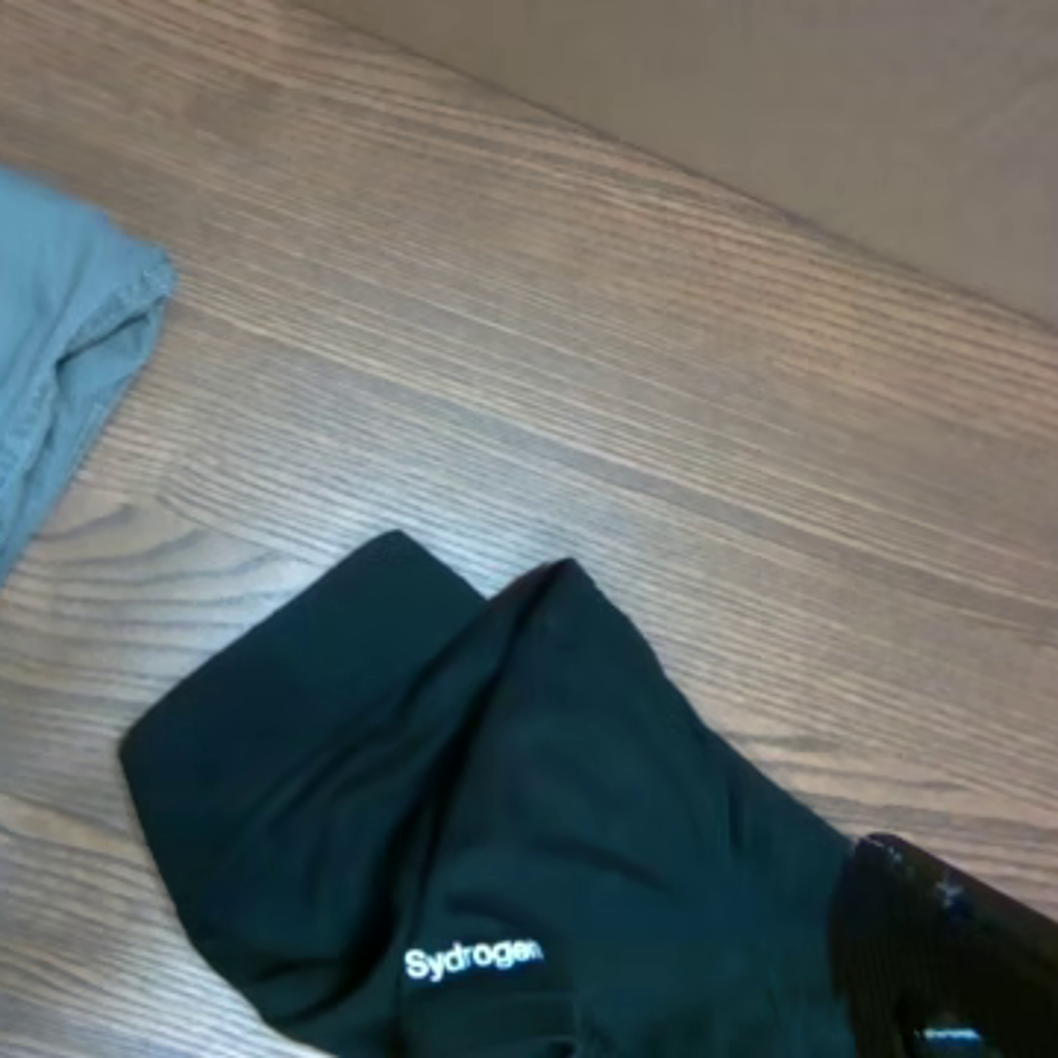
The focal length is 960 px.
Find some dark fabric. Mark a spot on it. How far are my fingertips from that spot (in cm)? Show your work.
Where the fingertips would meet: pixel (380, 869), depth ≈ 9.5 cm
Dark fabric: pixel (433, 777), depth ≈ 38.7 cm
Ahead = object depth - fingertip depth = 38.7 - 9.5 = 29.2 cm
Right of the fingertips ≈ 1.9 cm
Down from the fingertips ≈ 6.6 cm
Straight-line distance = √(ahead² + right² + down²) = √(29.2² + 1.9² + 6.6²) = 30.0 cm
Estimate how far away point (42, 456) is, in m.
0.341
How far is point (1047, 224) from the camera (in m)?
0.438
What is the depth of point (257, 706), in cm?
38.1
